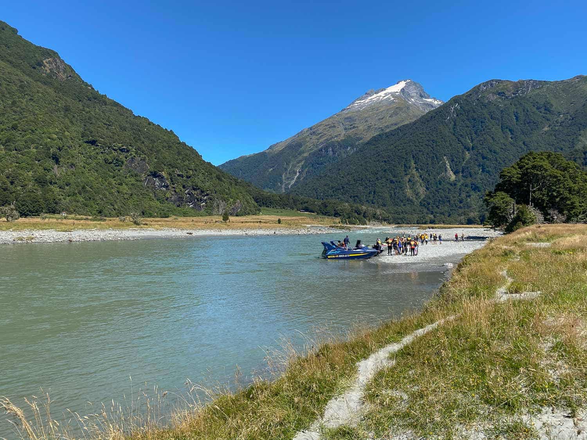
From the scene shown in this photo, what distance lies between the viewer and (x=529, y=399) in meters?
5.19

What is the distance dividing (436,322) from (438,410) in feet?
15.7

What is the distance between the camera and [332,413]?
589cm

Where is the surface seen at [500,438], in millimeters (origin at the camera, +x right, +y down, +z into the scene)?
(2671, 2815, 4551)

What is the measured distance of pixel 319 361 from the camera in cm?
813

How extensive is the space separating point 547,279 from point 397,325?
6964 millimetres

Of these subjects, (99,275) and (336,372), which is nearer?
(336,372)

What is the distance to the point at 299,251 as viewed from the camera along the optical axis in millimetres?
54750

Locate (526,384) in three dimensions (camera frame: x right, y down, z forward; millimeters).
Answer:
(3677, 2594, 5570)

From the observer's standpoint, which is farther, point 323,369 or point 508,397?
point 323,369

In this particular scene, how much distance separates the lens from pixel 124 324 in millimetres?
16125

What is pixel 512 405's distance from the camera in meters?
5.18

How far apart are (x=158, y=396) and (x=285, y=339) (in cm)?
538

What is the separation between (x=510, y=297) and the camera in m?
11.0

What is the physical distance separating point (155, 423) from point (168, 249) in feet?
169

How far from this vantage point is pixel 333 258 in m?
43.1

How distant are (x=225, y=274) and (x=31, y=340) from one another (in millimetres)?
18037

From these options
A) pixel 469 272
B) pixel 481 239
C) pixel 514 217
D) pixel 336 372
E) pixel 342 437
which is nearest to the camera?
pixel 342 437

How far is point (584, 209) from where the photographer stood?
65375mm

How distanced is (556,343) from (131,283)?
1028 inches

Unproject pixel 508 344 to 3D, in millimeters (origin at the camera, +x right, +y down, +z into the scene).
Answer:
(4240, 2466, 6973)

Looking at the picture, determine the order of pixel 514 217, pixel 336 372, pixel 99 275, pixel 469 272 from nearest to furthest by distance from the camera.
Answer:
pixel 336 372 < pixel 469 272 < pixel 99 275 < pixel 514 217

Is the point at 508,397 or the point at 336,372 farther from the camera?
the point at 336,372
